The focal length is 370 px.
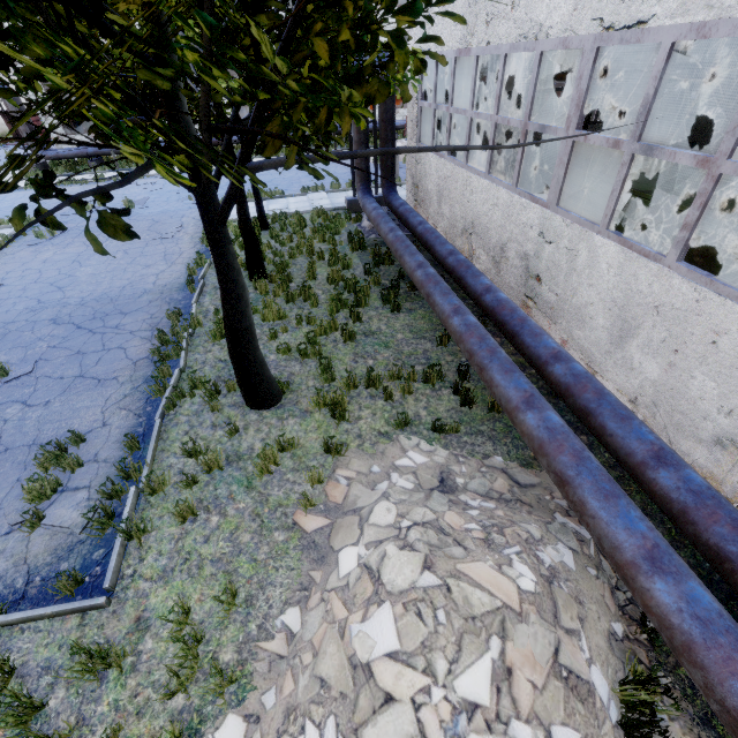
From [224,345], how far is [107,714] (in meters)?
6.56

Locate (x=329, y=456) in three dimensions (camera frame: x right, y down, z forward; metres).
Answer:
(-0.67, 1.46, 6.17)

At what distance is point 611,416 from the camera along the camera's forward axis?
193 inches

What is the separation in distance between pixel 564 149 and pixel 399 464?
20.0ft

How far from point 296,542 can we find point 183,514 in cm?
172

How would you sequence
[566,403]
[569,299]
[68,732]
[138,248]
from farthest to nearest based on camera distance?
[138,248] > [569,299] > [566,403] > [68,732]

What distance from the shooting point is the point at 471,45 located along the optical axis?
28.3 feet

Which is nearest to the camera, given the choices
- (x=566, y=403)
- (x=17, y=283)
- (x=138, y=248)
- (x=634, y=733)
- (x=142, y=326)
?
(x=634, y=733)

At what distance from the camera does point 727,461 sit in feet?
15.2

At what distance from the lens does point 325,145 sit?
8.38 meters

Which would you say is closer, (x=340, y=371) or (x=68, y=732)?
(x=68, y=732)

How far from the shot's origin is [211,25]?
7.57 feet

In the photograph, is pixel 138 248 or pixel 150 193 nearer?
pixel 138 248

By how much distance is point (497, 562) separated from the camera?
12.8ft

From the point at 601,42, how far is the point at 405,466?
692cm

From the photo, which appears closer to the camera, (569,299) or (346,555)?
(346,555)

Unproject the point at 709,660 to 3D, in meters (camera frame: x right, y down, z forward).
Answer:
(2.74, 2.34, 2.97)

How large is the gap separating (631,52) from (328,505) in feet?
172

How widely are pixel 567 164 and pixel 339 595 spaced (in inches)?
297

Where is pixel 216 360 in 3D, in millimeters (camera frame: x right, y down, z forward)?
(-3471, -196, 8383)

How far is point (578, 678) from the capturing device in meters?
3.35

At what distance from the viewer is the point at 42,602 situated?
464 cm

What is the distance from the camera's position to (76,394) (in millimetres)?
7695
